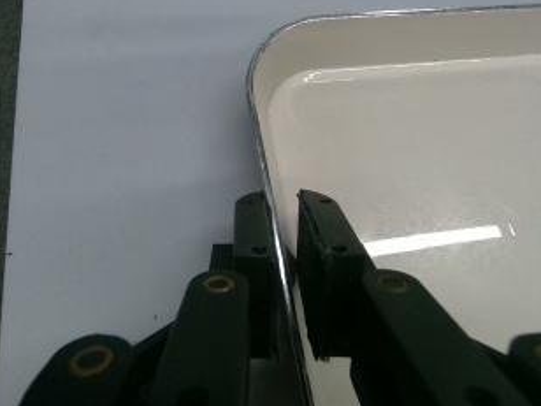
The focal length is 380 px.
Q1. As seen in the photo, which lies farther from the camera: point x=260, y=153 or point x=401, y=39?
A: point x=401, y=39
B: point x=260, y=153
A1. A: point x=401, y=39

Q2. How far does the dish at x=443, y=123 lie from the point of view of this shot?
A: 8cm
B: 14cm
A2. B: 14cm

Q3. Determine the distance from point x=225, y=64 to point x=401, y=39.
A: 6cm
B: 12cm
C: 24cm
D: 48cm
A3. A: 6cm

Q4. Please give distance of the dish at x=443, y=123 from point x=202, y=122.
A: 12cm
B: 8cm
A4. B: 8cm

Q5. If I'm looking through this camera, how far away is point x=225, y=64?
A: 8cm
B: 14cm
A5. B: 14cm

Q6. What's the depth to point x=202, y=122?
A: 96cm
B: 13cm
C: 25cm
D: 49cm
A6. B: 13cm

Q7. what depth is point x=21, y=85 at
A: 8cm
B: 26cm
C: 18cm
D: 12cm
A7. D: 12cm

